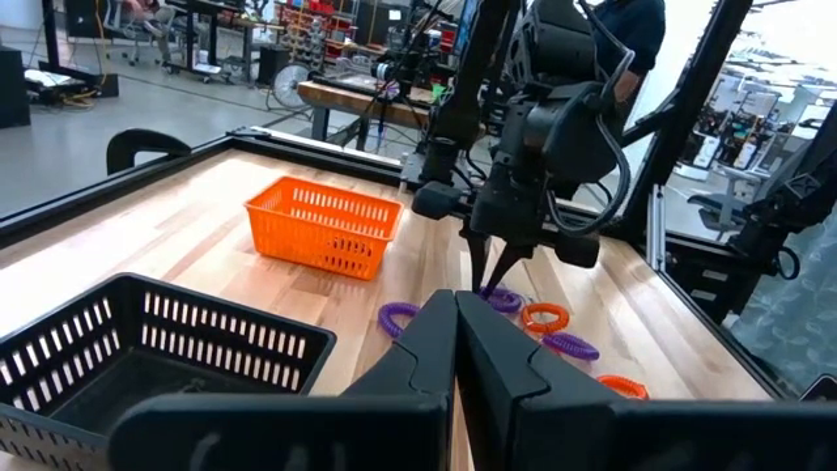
1. Trimming one side off the image so that the black basket at (147, 339) stays in, which side goes, the right or left?
1: right
2: left
1
2. In normalised coordinates running from -1 at the right edge to +1 at the left edge, is the black basket at (147, 339)'s horizontal coordinate positive or negative?
1: negative
2: positive
2
